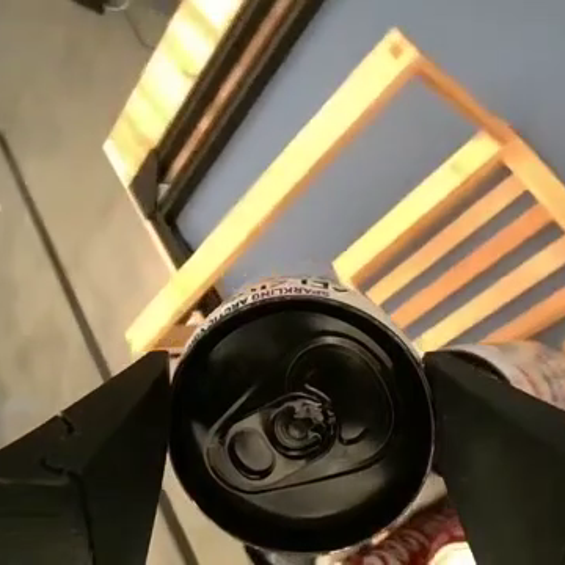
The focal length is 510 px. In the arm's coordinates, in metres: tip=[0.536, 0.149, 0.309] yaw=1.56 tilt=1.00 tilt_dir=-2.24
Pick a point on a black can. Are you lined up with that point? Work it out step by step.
Black can: pixel (303, 424)
Spot straight below the gripper: (297, 376)
Gap right in the picture ≈ 0.008 m
Gap up in the picture ≈ -0.010 m
Picture right, in the arm's axes = (cos(yaw), sin(yaw)) = (cos(1.56), sin(1.56)) = (0.011, 1.000)
Picture up, in the arm's axes = (-sin(yaw), cos(yaw)) = (-1.000, 0.011)
Move = gap right * picture right + gap up * picture up = 0.008 * (0.011, 1.000) + (-0.010) * (-1.000, 0.011) = (0.010, 0.008) m
Goal = tip + move = (0.536, 0.149) + (0.010, 0.008) = (0.546, 0.157) m
Length of the move = sqrt(0.010^2 + 0.008^2) = 0.013 m
Lined up (within 0.02 m)? 0.013 < 0.02, so yes
